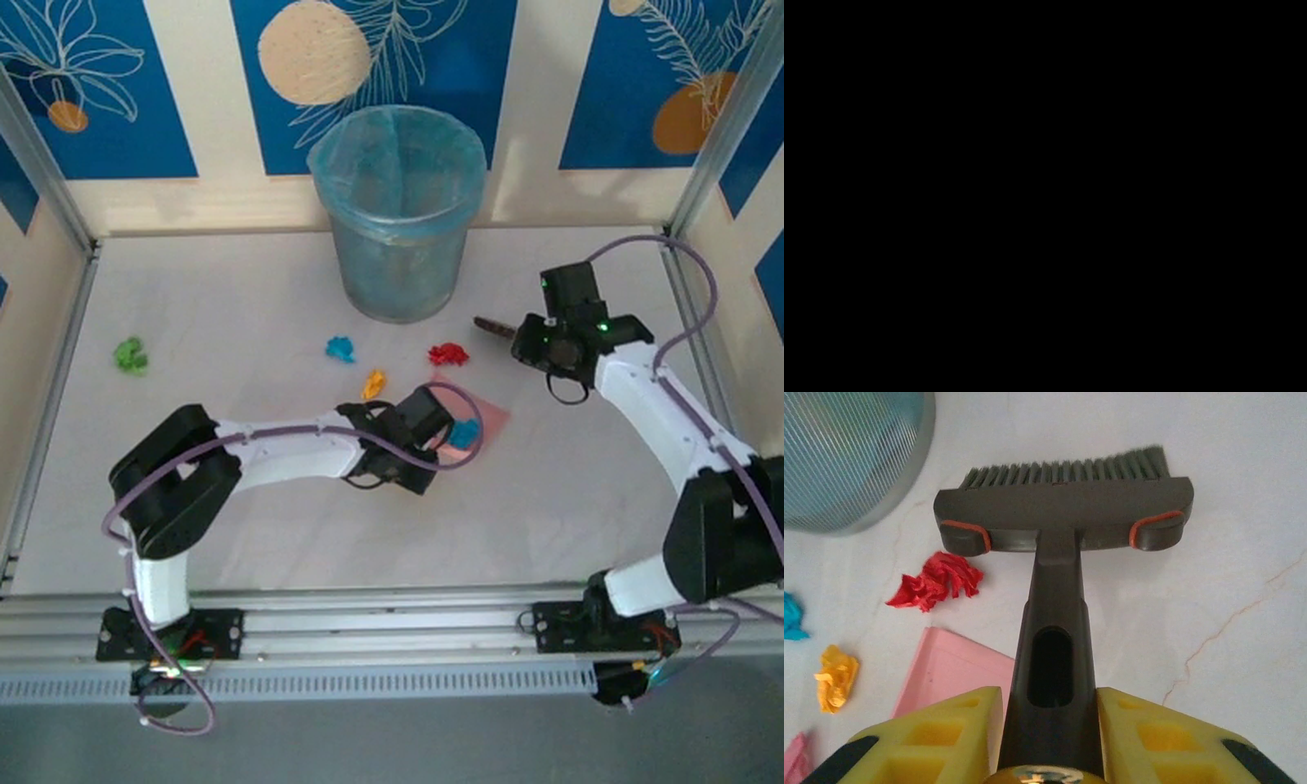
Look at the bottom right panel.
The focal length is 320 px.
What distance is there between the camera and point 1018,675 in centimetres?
9.0

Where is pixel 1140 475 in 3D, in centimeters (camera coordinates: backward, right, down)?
(-18.4, 5.6, -6.5)

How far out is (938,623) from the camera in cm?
27.3

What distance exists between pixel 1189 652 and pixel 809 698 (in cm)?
34.5

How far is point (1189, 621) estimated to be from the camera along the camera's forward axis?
218mm

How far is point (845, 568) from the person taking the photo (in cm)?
30.7

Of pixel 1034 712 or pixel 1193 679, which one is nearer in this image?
pixel 1034 712

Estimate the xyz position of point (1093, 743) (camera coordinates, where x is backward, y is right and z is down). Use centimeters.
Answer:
(-7.5, 1.2, 3.7)

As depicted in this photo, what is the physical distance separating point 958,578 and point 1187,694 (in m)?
0.186

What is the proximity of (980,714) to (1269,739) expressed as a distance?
0.693 ft

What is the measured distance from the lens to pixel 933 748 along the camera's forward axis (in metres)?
0.061

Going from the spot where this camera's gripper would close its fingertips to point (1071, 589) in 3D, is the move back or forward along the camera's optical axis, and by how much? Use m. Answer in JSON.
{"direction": "forward", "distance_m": 0.023}

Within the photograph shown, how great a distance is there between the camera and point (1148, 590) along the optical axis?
22.7 cm

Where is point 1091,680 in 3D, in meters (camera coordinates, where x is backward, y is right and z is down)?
(-0.090, 0.013, 0.026)

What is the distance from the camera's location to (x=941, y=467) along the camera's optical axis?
0.284 meters

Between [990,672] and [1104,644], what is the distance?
93 millimetres

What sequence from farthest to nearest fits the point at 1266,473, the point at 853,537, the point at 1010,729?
the point at 853,537 → the point at 1266,473 → the point at 1010,729

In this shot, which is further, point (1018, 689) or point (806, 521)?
point (806, 521)

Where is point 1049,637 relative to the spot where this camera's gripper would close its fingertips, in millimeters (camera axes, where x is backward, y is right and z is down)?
(-10, 1, -18)

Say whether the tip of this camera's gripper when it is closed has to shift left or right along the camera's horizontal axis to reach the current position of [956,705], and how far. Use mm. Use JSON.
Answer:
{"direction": "left", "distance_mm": 23}

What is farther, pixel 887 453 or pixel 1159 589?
pixel 887 453

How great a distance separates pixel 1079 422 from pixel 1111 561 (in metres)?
0.114

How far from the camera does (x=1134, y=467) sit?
0.193 meters

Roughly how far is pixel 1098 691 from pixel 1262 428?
0.227 meters

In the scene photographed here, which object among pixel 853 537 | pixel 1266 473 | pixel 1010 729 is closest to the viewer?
pixel 1010 729

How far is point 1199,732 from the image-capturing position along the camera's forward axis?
0.066m

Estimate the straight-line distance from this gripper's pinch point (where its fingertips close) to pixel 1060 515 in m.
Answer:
0.097
